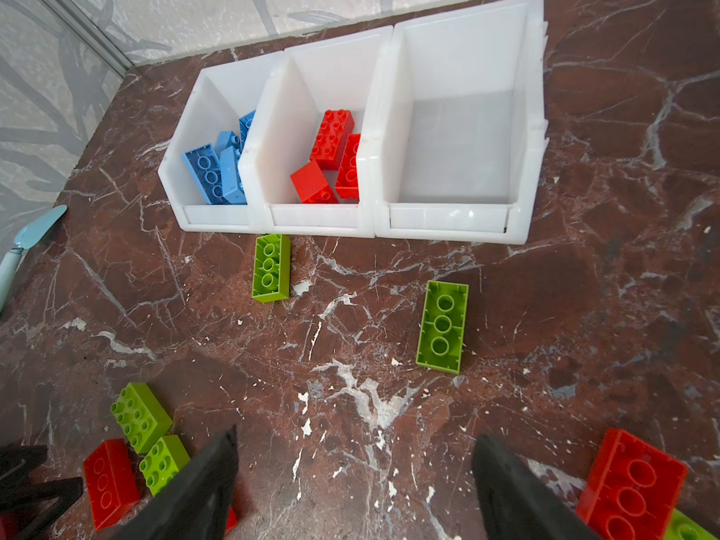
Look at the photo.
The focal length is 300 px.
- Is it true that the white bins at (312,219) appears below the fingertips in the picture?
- No
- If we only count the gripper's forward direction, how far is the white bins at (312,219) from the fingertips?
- Around 0.220 metres
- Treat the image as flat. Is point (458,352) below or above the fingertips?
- Above
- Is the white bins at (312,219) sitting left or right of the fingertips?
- Left
